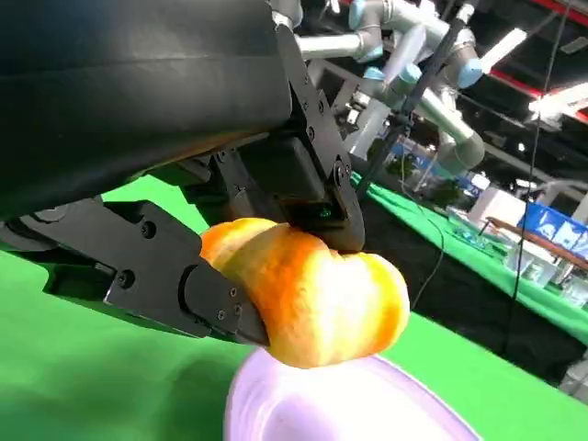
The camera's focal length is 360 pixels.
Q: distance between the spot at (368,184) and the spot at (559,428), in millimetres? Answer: ~518 mm
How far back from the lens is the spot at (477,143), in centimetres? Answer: ~138.7 cm
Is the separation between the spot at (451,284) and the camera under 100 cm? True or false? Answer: True
